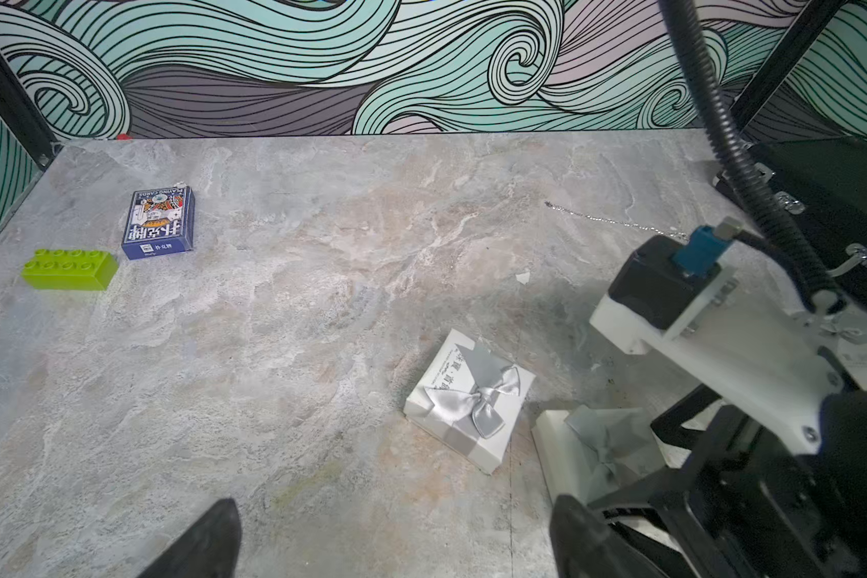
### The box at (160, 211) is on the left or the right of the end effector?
Left

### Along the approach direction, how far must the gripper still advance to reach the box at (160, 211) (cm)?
About 31.7 centimeters

